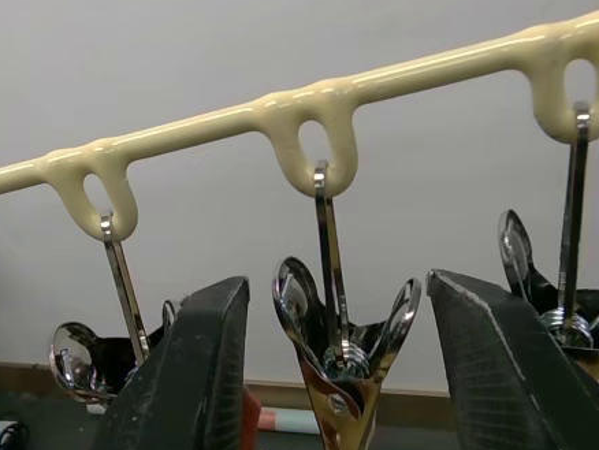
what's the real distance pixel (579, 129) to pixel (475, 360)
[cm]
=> About 6.7 cm apart.
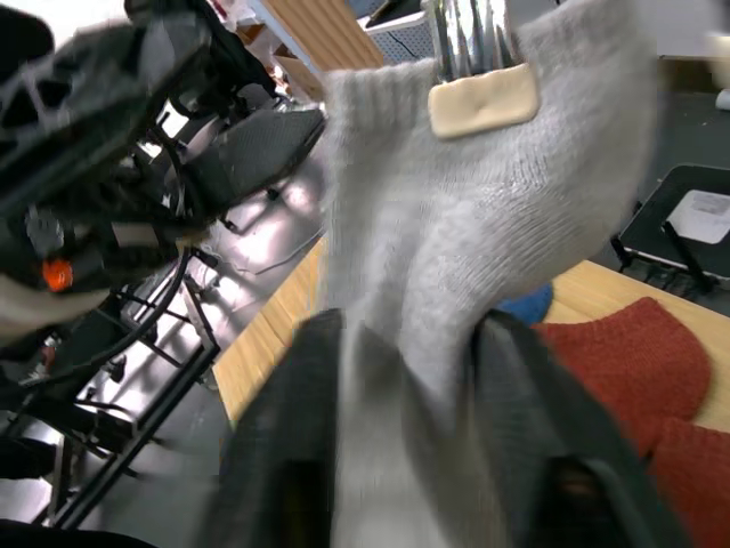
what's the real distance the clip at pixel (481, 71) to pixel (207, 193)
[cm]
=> About 12.2 cm apart.
